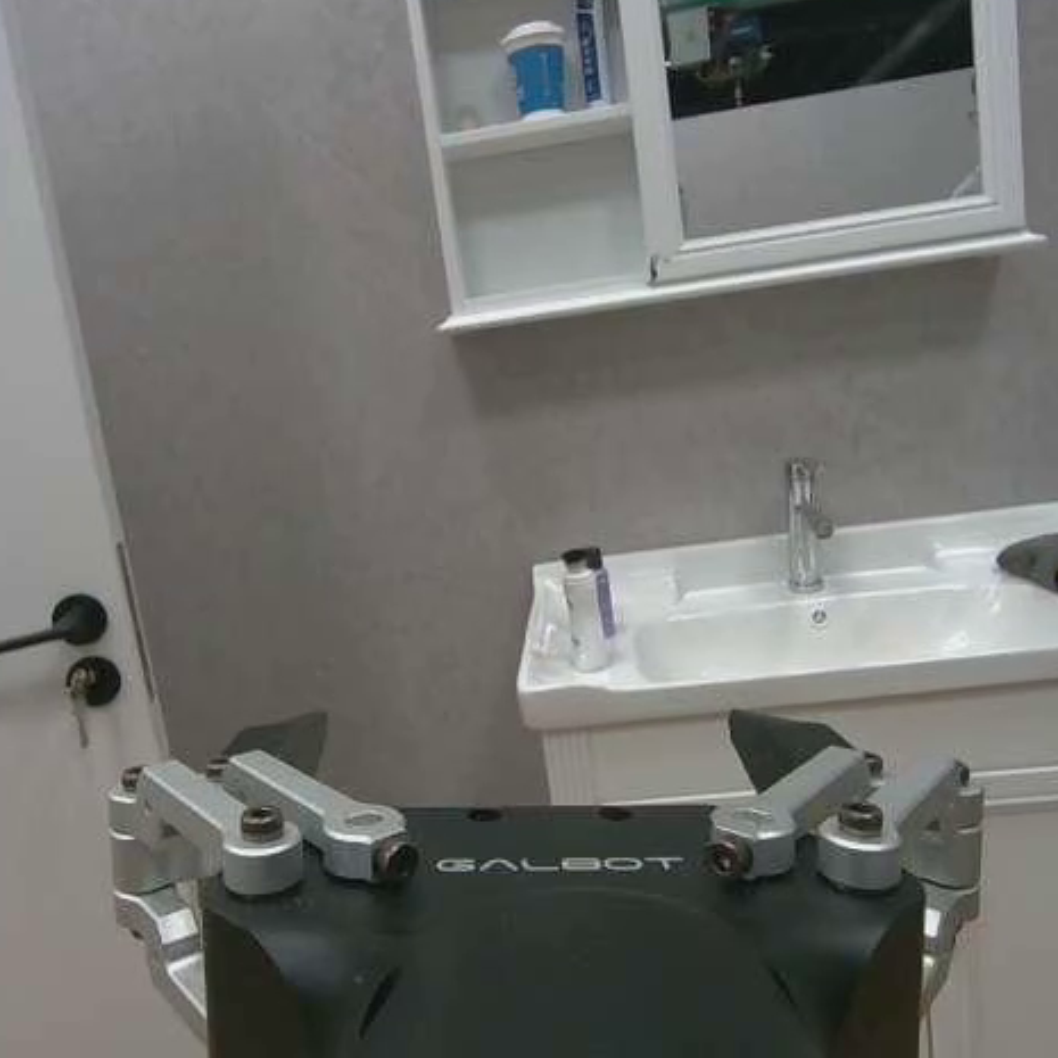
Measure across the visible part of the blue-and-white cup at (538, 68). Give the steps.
Physical size ≈ 11.7 cm
Opposite edges: (530, 21), (546, 115)
Size in pixels = √((546 − 530)² + (115 − 21)²) = 95 px
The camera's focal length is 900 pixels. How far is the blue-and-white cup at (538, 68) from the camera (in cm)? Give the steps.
Depth = focal length × physical size ÷ size in pixels = 900 × 11.7 ÷ 95 = 110.8 cm
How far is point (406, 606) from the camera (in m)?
1.383
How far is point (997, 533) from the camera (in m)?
1.255
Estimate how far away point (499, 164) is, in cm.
123.8
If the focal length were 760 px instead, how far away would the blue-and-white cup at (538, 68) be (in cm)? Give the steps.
Depth = focal length × physical size ÷ size in pixels = 760 × 11.7 ÷ 95 = 93.6 cm
